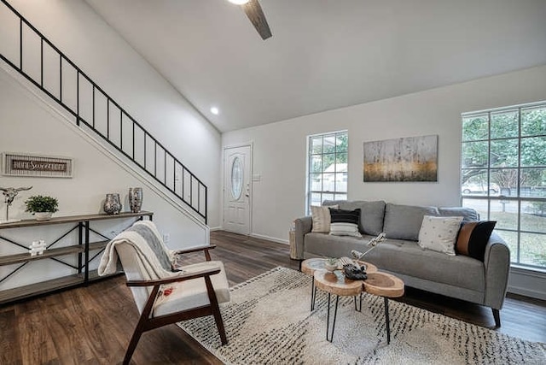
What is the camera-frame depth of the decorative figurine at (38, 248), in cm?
270.3
